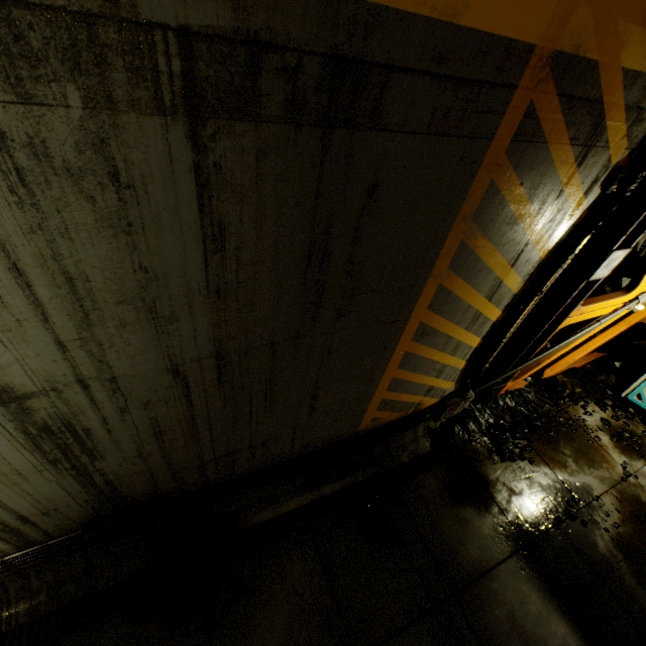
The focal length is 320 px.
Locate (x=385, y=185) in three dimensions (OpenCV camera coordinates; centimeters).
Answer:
(39, -87, 204)

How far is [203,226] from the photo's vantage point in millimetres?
1756

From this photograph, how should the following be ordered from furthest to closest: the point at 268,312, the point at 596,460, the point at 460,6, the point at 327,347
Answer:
1. the point at 596,460
2. the point at 327,347
3. the point at 268,312
4. the point at 460,6

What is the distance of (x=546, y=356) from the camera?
649 cm

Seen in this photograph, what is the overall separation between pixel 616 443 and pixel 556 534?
9.37 feet

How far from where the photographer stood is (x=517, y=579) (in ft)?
15.0

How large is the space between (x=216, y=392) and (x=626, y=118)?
13.0ft

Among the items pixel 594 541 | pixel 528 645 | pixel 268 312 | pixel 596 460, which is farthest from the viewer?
pixel 596 460

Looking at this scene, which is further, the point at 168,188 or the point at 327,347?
the point at 327,347

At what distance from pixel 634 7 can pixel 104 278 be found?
3417 mm

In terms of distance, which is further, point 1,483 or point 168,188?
point 1,483

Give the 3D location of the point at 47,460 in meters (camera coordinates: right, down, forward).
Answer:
(-2.15, 1.08, 2.52)

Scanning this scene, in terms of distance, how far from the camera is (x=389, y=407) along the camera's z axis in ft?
15.3

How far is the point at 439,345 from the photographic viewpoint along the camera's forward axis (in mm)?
3947

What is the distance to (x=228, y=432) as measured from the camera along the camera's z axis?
3.33 m

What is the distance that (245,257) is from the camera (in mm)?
1997

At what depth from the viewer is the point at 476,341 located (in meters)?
4.32

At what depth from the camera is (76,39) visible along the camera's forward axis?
112 centimetres

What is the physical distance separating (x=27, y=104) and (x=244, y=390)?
2.28m

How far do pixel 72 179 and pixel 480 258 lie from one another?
3046mm

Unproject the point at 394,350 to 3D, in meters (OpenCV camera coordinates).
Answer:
(0.79, 0.31, 3.57)

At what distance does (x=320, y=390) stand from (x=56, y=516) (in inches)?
110

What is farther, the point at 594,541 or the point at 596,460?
the point at 596,460
